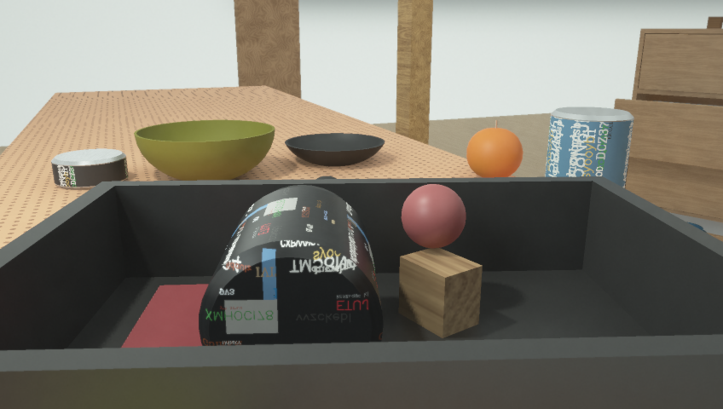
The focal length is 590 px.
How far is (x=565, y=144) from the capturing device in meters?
0.552

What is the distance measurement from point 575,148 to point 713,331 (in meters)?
0.268

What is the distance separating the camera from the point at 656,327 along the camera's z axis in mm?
359

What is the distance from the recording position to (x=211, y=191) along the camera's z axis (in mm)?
435

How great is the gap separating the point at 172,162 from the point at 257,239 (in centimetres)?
45.2

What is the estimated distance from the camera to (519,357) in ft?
0.674

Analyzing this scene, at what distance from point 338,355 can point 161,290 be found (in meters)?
0.205

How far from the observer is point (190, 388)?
20.2cm

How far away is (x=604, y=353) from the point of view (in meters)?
0.208

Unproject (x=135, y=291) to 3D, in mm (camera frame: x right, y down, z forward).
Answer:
(-162, 63, 427)

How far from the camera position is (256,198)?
438mm

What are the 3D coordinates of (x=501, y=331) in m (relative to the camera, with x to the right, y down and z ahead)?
(0.087, 0.079, 0.371)

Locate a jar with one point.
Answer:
(294,275)

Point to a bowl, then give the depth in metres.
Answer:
(205, 153), 0.687 metres

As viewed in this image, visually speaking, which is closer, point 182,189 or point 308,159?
point 182,189

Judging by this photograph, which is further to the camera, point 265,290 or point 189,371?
point 265,290

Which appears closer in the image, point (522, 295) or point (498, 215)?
point (522, 295)

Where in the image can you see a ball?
[433,216]

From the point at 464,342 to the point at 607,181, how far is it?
0.279m

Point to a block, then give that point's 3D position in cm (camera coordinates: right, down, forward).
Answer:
(440, 290), at (4.7, 5.2, 35.7)

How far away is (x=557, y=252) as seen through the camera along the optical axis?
0.462 meters
